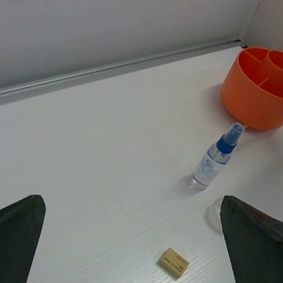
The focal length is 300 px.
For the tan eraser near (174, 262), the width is 3.5 cm.
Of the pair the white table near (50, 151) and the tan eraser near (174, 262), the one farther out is the white table.
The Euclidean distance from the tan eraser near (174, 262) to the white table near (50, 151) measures 23.4 cm.
